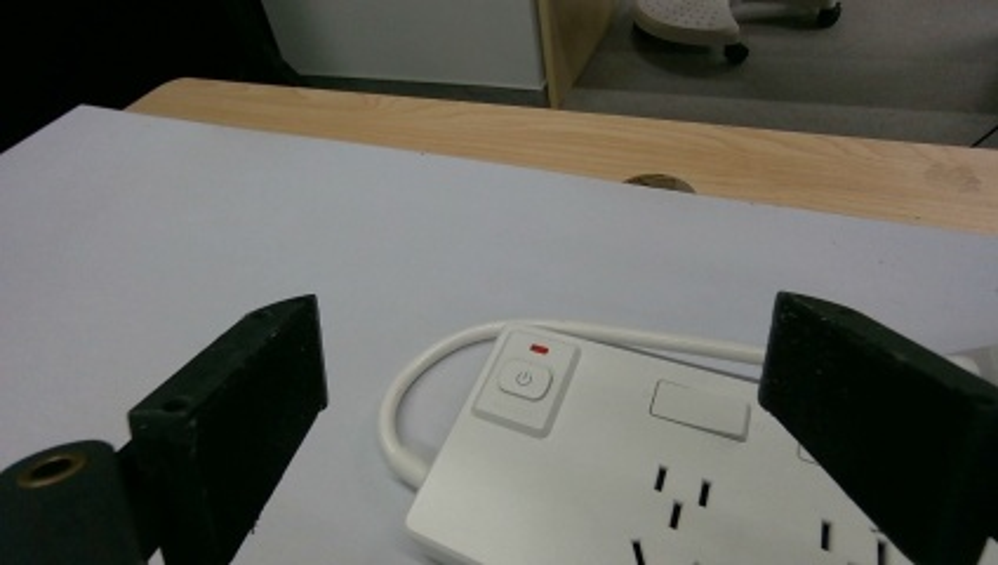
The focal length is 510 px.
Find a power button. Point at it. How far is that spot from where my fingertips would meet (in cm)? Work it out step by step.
Where the fingertips would meet: at (538, 321), depth ≈ 11.2 cm
Power button: at (526, 380), depth ≈ 18.2 cm
Forward = object depth - fingertip depth = 18.2 - 11.2 = 7.0 cm
Right of the fingertips ≈ 0.1 cm
Down from the fingertips ≈ 2.6 cm
Straight-line distance = sqrt(forward^2 + right^2 + down^2) = sqrt(7.0^2 + 0.1^2 + 2.6^2) = 7.5 cm
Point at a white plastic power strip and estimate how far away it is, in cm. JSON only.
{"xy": [617, 460], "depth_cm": 16.0}
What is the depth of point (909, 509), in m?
0.070
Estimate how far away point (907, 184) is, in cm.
27.8
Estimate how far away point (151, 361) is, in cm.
25.5
